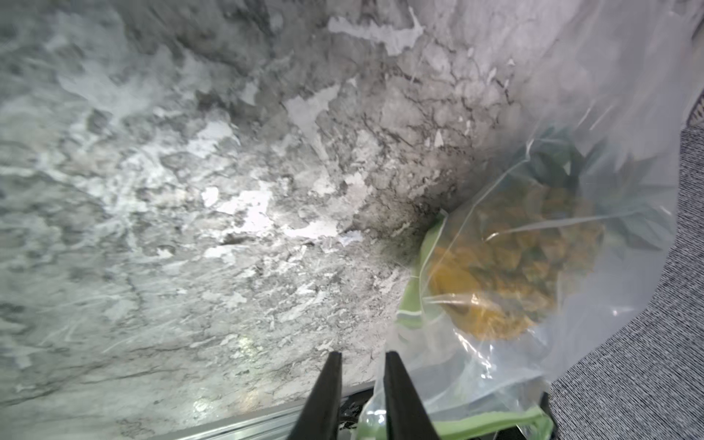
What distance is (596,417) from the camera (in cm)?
48.9

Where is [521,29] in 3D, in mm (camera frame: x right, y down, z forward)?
(93, -103, 140)

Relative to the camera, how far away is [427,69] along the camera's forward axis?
0.412 ft

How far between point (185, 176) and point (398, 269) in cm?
17.8

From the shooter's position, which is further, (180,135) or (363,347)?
(363,347)

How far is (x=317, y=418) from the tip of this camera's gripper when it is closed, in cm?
3.5

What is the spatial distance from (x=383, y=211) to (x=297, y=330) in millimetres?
120

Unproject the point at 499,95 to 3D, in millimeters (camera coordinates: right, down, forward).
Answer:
(93, -78, 161)

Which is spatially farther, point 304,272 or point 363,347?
point 363,347

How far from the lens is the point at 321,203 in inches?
5.57

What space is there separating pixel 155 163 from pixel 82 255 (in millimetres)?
47

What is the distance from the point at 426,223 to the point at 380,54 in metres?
0.13

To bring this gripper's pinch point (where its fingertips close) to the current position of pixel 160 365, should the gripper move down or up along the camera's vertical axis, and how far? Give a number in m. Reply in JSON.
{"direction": "down", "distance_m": 0.032}

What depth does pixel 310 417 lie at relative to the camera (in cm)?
6.3

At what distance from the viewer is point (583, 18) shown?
15.8 centimetres

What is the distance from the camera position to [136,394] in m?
0.16

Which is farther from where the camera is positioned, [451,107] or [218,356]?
[218,356]

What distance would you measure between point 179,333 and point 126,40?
0.454 ft

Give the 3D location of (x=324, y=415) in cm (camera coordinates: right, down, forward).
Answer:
(-0.9, 4.7, 6.4)

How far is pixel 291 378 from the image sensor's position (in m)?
0.25

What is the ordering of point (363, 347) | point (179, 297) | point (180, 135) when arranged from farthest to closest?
1. point (363, 347)
2. point (179, 297)
3. point (180, 135)

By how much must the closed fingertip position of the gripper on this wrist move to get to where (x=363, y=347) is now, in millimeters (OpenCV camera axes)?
(7, 90, 201)

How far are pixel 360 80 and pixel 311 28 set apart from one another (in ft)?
0.09

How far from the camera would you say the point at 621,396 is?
0.47m

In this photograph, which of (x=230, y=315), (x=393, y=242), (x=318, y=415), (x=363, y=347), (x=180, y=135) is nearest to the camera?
(x=318, y=415)

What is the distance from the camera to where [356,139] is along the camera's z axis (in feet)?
0.42

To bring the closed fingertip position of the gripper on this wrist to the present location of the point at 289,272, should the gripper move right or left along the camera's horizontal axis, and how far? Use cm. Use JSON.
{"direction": "left", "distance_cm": 4.5}
